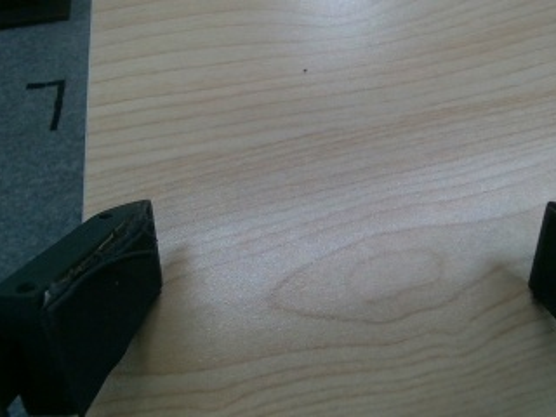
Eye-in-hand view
The camera's distance to the surface at <165, 270> comes out to 103 mm.
The range from the camera to the surface at <416, 205> is 104 mm.
For the surface at <124, 360> versus the surface at <358, 87>, closer to the camera is the surface at <124, 360>.
The distance from the camera to the surface at <21, 58> is 930 mm.
Relative to the camera, the surface at <384, 145> sits at a depth of 112 mm.
From the lens, the surface at <480, 379> is about 85 mm away.
The distance from the surface at <124, 360> to the surface at <480, 379> is 86 mm.
